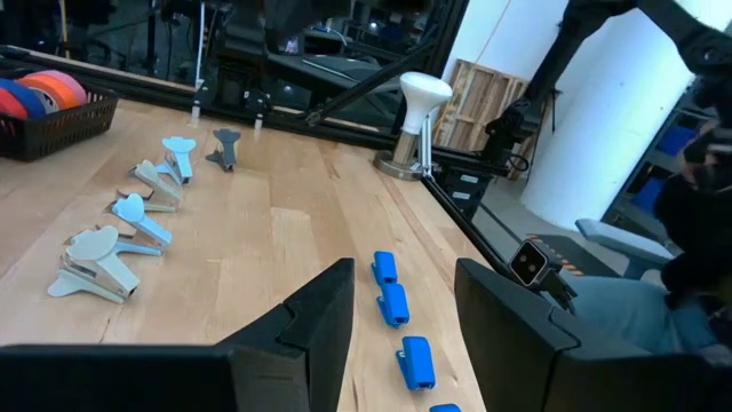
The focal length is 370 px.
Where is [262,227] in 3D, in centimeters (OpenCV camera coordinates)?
(-11.8, 1.9, 40.7)

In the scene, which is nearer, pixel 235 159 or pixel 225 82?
pixel 235 159

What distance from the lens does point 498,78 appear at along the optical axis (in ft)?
11.579

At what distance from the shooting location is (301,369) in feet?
0.181

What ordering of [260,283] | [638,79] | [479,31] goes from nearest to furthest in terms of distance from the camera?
[260,283]
[638,79]
[479,31]

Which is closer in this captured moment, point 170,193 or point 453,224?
point 170,193

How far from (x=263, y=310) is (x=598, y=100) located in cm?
300.0

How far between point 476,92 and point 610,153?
1415 mm

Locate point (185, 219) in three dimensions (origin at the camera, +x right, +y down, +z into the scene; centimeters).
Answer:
(-18.9, 1.0, 37.8)

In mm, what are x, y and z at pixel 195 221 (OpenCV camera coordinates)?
(-180, 12, 381)

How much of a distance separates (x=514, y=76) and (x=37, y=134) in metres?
3.737

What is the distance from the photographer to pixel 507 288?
0.271 feet

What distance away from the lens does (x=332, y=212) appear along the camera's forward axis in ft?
1.601

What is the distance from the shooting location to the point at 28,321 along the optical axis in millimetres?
235

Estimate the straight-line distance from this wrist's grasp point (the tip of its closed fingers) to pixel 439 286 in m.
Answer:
0.315

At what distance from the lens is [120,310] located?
10.30 inches

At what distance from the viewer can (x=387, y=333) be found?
321mm

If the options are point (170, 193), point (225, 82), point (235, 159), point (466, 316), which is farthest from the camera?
point (225, 82)

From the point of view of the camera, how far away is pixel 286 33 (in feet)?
0.766

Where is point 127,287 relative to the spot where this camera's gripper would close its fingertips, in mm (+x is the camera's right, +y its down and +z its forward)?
(-184, 37, 154)

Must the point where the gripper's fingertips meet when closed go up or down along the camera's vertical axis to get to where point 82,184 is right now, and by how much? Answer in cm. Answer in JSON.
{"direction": "up", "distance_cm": 4.5}

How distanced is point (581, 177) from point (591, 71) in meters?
0.772

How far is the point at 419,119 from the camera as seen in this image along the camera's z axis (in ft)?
2.128

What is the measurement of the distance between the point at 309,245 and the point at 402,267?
10.7cm

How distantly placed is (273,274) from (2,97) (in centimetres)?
32.9

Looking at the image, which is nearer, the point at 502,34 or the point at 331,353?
the point at 331,353

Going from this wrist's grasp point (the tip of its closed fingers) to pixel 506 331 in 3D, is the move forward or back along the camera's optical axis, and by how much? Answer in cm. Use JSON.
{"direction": "back", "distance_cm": 3.6}
